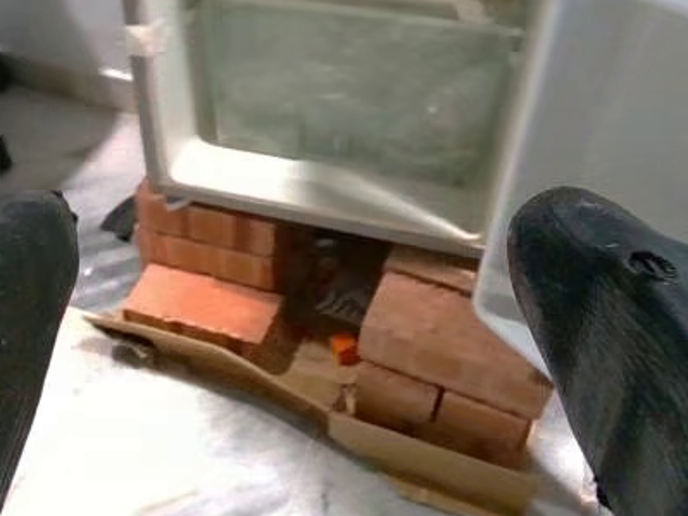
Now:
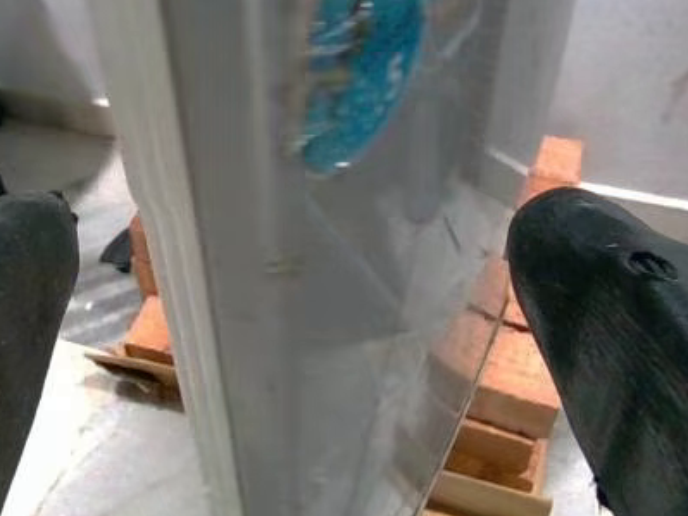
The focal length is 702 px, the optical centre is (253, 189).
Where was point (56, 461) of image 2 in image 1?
[50, 420]
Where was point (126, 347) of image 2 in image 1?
[125, 312]
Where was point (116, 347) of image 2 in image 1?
[114, 312]
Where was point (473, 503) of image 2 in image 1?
[461, 479]
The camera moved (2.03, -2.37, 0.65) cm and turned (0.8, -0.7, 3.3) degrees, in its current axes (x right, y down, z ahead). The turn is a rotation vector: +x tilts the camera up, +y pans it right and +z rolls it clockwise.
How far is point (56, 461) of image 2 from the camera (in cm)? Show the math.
In image 1: (50, 420)
Lens distortion: small
With the camera's turn undone = (50, 420) rotated by (-0.8, 0.7, -3.3) degrees = (72, 441)
Disparity in y = 441 - 461 = -20 px
Pixels from centre = 441 - 189 = 252 px
Depth = (focal length × move down - pixels from centre × move ahead) / disparity = (702 × (-2.37) - 252 × 0.65) / (-20) = (-1663.74 - 163.8) / (-20) = -1827.54 / (-20) = 91.4 cm
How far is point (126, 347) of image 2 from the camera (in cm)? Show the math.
In image 1: (125, 312)
Lens distortion: small
With the camera's turn undone = (125, 312) rotated by (-0.8, 0.7, -3.3) degrees = (141, 329)
Disparity in y = 329 - 347 = -18 px
Pixels from centre = 329 - 189 = 140 px
Depth = (focal length × move down - pixels from centre × move ahead) / disparity = (702 × (-2.37) - 140 × 0.65) / (-18) = (-1663.74 - 91) / (-18) = -1754.74 / (-18) = 97.5 cm
